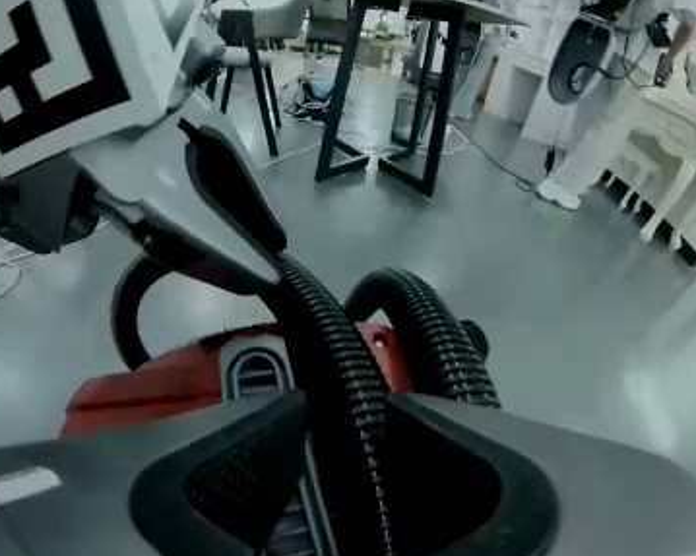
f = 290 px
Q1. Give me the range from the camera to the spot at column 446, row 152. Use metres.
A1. 1.666

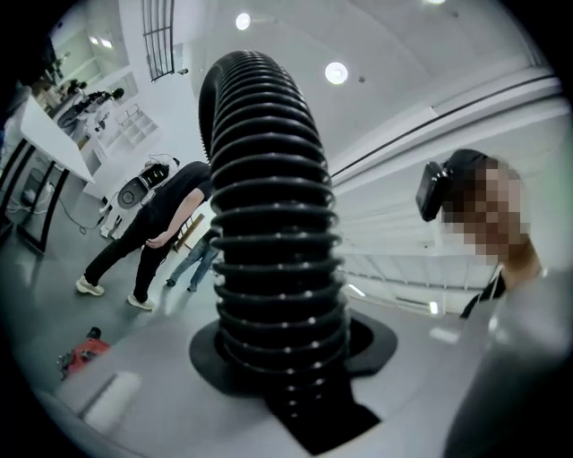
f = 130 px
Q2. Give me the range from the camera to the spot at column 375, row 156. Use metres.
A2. 1.308

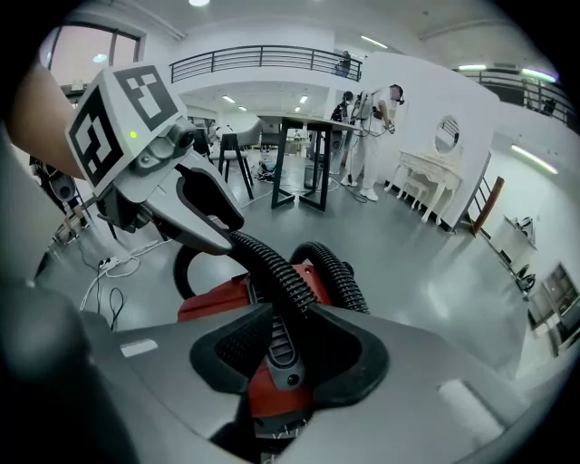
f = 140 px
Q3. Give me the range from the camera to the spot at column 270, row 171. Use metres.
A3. 1.988

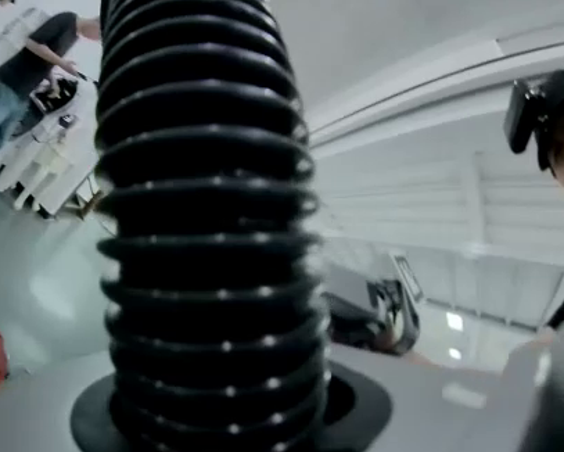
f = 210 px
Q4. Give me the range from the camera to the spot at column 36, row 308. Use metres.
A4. 0.664

